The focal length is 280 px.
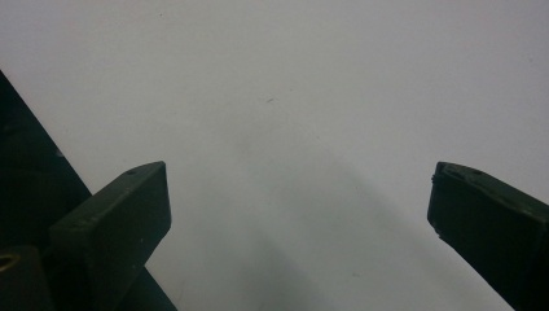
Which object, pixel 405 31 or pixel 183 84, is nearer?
pixel 183 84

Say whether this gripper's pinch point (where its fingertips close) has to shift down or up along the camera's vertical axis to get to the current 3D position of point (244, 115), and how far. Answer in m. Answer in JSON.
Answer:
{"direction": "up", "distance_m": 0.032}

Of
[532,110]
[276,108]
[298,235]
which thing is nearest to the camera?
[298,235]

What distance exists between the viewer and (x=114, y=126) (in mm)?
171

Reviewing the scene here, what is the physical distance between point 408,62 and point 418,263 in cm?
16.3

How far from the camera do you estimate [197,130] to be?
17.7 centimetres

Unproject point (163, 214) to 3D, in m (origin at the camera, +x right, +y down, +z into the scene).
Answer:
(-0.035, 0.019, 0.090)

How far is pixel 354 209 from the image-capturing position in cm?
16.3

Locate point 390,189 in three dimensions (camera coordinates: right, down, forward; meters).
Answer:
(0.071, 0.021, 0.172)

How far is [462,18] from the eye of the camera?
0.278 meters

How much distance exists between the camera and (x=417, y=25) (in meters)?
0.263

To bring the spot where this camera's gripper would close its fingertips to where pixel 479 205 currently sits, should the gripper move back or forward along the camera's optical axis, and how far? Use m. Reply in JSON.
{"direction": "back", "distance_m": 0.037}

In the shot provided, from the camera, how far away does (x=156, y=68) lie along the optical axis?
198 mm

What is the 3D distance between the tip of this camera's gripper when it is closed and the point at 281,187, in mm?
54

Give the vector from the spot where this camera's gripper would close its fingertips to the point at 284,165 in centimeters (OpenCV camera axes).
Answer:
(-0.3, 0.0, 6.0)

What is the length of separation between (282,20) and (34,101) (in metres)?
0.191

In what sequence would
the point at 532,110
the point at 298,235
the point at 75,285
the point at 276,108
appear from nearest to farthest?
the point at 75,285 < the point at 298,235 < the point at 276,108 < the point at 532,110

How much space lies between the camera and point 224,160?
169 mm

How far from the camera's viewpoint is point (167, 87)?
0.626 feet

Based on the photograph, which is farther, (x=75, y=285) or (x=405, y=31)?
(x=405, y=31)

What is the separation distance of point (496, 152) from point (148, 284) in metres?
0.234

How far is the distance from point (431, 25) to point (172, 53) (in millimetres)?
237

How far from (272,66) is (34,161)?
6.31 inches

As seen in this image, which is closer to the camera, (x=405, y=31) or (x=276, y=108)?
(x=276, y=108)

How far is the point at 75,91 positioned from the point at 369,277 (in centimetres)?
21.0

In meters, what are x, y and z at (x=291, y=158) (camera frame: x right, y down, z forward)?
(0.011, 0.002, 0.175)

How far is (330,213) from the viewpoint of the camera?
0.160 m
